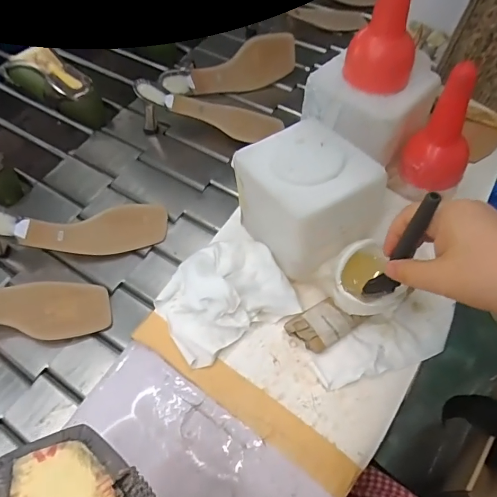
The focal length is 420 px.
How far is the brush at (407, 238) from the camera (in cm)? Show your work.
Edges: (441, 196), (373, 296)
True size across the line of sight ≈ 10.2 cm
Size in the image = sqrt((441 - 373)^2 + (296 - 196)^2) = 121 px
Distance = focal length * true size / size in the image = 420 * 10.2 / 121 = 35.4 cm
